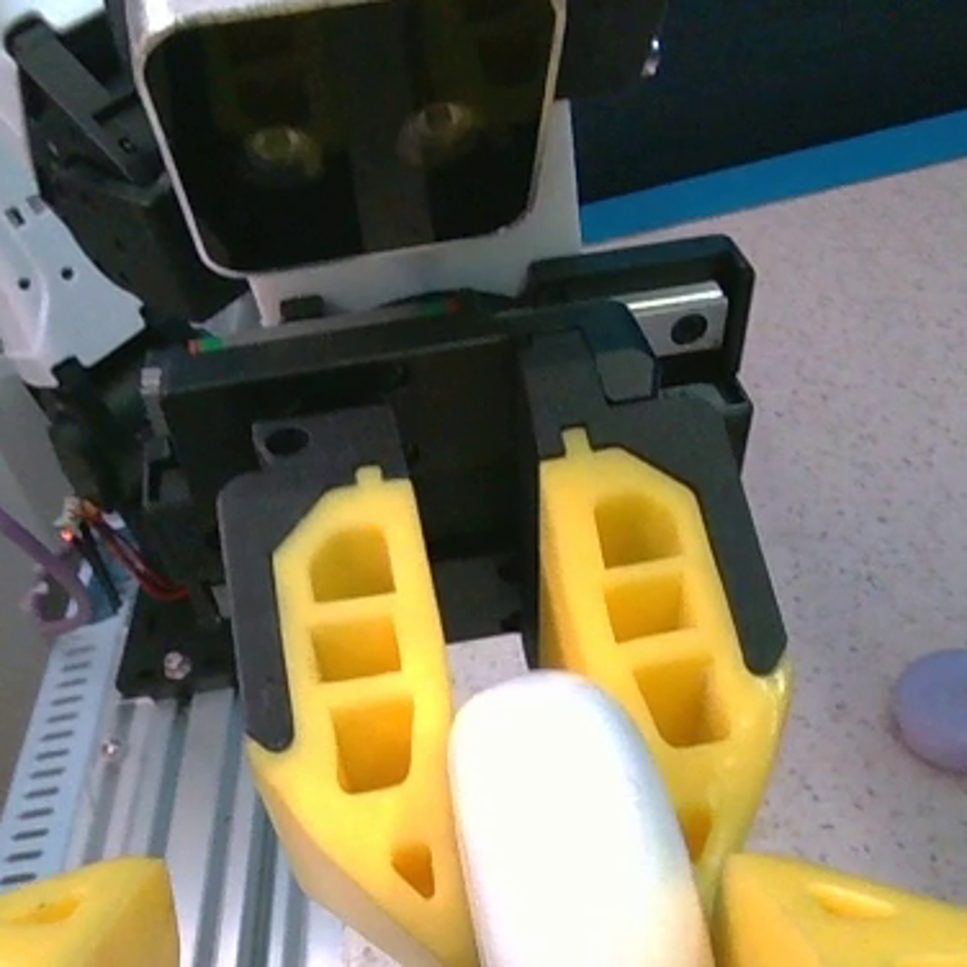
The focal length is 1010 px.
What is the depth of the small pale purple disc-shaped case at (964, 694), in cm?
38.5
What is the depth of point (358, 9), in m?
0.092
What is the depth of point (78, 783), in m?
0.473
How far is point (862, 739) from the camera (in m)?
0.390
